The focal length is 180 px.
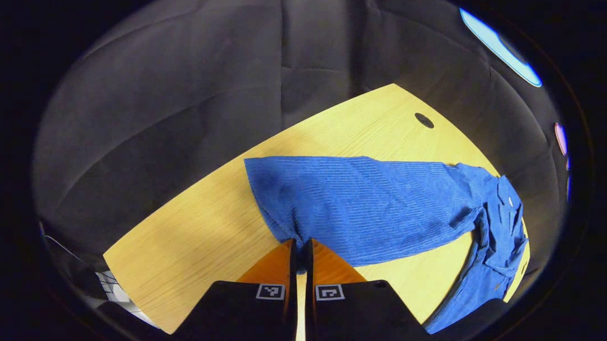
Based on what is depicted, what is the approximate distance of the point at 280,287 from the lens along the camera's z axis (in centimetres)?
6.7

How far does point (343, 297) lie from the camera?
0.06 meters

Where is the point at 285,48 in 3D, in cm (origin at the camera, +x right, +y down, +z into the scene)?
(-4.7, -39.2, 39.4)

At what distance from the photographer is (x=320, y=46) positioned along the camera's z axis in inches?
16.15

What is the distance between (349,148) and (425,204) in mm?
131

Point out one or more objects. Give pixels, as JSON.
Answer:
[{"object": "black cloth wall", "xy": [177, 98]}]

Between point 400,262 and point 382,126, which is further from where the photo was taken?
point 382,126

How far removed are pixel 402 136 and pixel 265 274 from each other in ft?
0.98

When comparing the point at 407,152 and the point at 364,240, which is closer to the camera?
the point at 364,240

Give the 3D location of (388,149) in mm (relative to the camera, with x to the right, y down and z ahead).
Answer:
(125, -37, 243)

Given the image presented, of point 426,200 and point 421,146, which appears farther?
point 421,146

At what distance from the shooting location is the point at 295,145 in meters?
0.23

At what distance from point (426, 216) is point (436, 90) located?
411 mm

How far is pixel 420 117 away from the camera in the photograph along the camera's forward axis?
328mm

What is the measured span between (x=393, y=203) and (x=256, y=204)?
15.1cm

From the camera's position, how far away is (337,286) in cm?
6.8

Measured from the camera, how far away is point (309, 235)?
0.15 m

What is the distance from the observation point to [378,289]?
61mm
